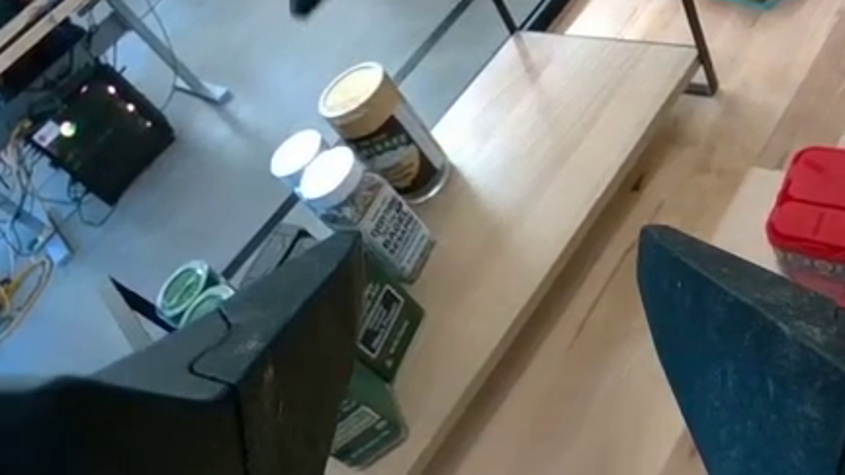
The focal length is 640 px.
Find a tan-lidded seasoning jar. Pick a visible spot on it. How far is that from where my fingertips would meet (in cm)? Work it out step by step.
Where the fingertips would meet: pixel (493, 258), depth ~ 11.0 cm
Tan-lidded seasoning jar: pixel (362, 106), depth ~ 46.2 cm
Forward = object depth - fingertip depth = 46.2 - 11.0 = 35.2 cm
Right of the fingertips ~ -6.3 cm
Down from the fingertips ~ -4.9 cm
Total distance = sqrt(forward**2 + right**2 + down**2) = sqrt(35.2**2 + (-6.3)**2 + (-4.9)**2) = 36.1 cm
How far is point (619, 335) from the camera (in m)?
0.410
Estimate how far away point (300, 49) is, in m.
3.193
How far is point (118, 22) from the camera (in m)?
3.066
